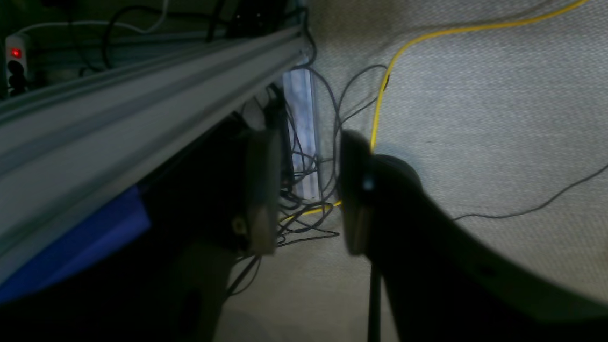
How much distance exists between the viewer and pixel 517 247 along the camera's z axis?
0.84m

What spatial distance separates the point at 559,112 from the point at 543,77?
9.5cm

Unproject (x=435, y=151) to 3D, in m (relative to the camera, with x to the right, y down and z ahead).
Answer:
(0.346, -0.051, 0.766)

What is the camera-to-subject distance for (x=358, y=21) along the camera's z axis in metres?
0.67

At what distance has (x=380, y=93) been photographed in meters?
0.74

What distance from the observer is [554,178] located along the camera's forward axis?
2.373ft

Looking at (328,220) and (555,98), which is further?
(328,220)

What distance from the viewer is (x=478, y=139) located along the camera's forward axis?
0.72 meters

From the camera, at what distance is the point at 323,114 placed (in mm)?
798

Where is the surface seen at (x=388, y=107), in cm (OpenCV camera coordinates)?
(21.5, -16.2, 74.2)

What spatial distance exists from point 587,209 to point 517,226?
0.532ft

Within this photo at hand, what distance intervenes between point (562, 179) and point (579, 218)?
0.435 ft

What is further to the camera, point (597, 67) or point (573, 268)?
point (573, 268)

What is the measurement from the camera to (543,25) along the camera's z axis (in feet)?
1.91

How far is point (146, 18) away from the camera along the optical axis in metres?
0.81

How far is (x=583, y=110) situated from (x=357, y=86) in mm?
503
